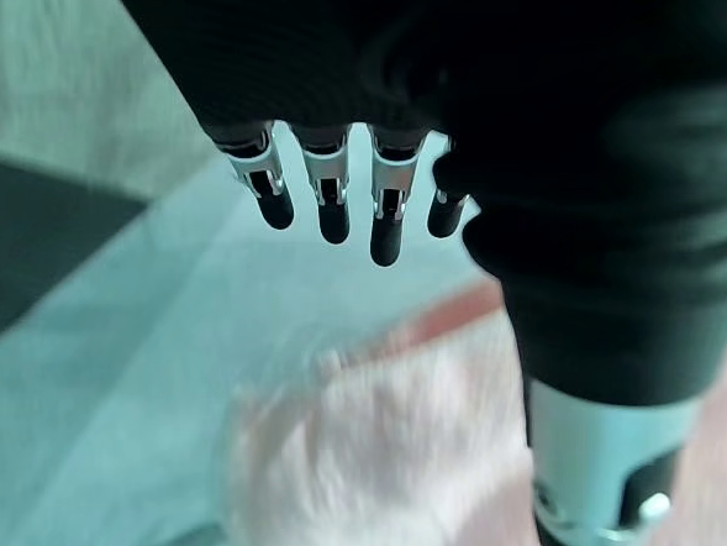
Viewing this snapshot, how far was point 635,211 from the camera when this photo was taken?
52 mm

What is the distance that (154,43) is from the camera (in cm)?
8.0

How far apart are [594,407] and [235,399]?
239 mm

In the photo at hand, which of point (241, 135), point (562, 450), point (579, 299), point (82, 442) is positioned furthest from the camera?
point (82, 442)

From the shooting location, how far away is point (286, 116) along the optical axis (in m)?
0.092

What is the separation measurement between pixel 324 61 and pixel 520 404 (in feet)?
0.623

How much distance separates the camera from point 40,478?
332 mm

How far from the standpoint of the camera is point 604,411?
7.6 centimetres

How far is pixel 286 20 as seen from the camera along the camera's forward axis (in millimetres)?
66

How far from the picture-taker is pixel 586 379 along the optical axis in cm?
7.5

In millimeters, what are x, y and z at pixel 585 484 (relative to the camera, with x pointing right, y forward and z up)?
(51, 86, -49)

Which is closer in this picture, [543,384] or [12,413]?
[543,384]

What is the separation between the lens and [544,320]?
0.073 meters

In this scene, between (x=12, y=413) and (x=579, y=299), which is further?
(x=12, y=413)

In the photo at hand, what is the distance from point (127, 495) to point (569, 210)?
370mm

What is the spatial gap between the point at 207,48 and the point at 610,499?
128 millimetres

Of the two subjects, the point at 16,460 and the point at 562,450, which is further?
the point at 16,460

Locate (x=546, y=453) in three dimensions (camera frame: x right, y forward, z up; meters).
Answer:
(0.044, 0.091, -0.044)

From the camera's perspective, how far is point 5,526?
349mm

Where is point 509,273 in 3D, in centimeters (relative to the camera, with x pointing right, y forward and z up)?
(2.6, 6.8, 0.0)

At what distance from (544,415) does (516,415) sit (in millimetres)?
128

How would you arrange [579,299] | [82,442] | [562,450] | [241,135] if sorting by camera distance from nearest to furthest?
[579,299], [562,450], [241,135], [82,442]

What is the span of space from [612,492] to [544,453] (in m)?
0.015
